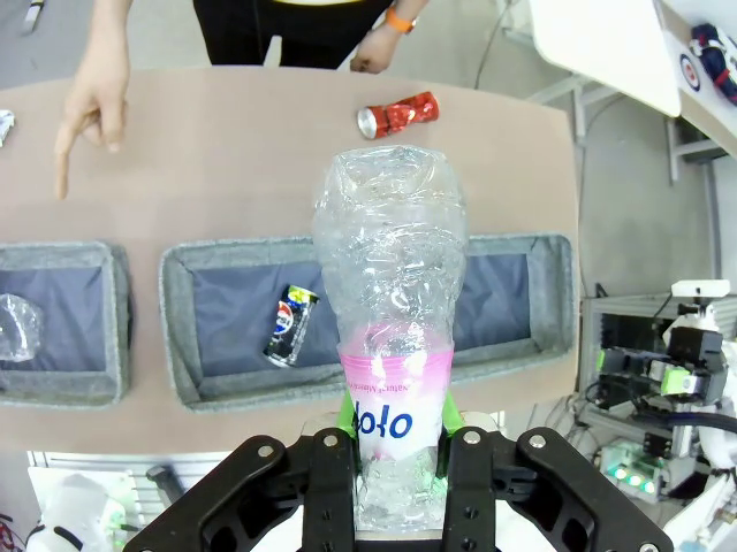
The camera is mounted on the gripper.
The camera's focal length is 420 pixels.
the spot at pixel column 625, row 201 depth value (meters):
2.078
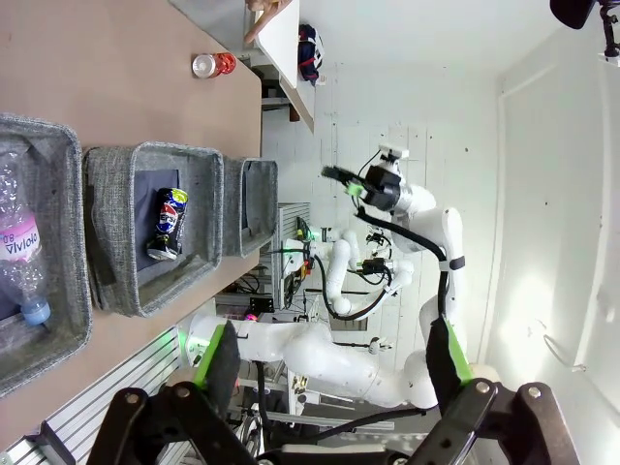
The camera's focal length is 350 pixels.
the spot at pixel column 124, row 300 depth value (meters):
0.392
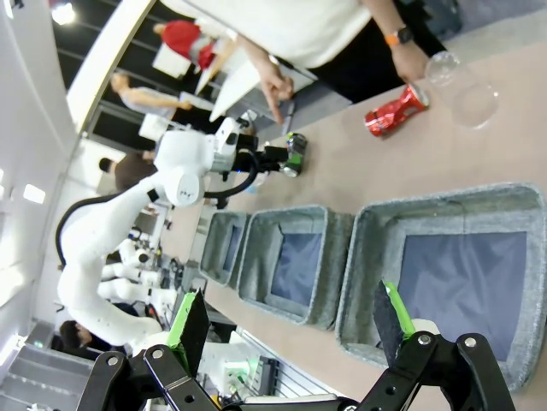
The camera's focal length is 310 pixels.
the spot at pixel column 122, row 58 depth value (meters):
5.166
